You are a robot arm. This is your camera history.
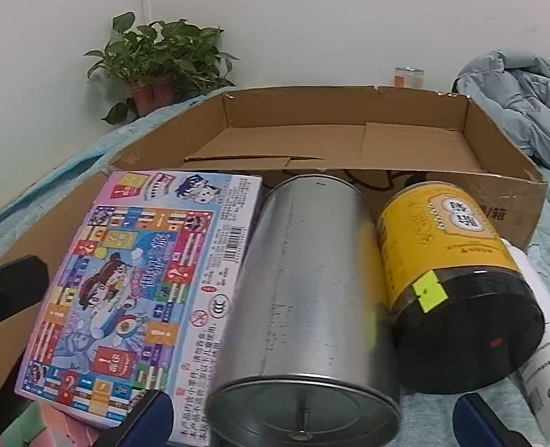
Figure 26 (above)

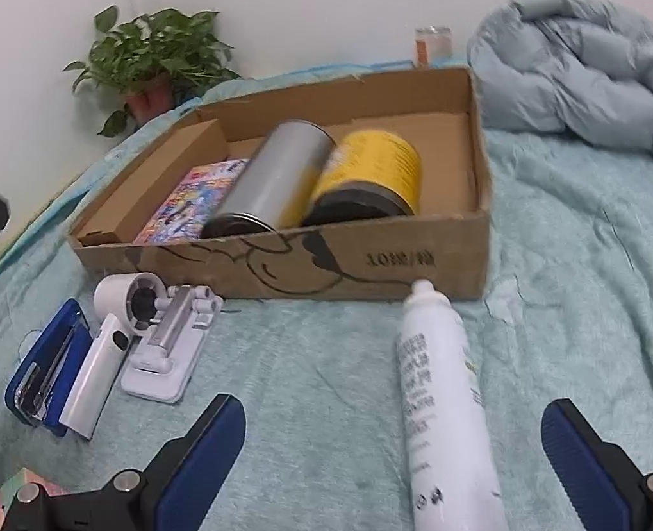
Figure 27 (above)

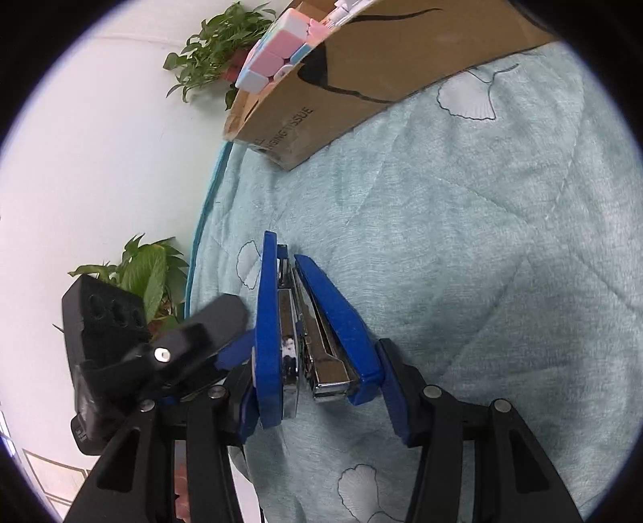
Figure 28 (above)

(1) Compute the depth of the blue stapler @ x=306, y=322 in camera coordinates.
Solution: 0.112 m or so.
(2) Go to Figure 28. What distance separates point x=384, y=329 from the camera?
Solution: That's 0.117 m.
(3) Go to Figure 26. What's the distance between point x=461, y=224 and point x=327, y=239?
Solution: I get 0.073 m.
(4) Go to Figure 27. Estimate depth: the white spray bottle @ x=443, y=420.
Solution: Depth: 0.175 m.
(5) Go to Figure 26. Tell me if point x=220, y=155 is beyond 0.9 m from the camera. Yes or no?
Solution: No.
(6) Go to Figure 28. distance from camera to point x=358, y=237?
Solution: Looks like 0.142 m.
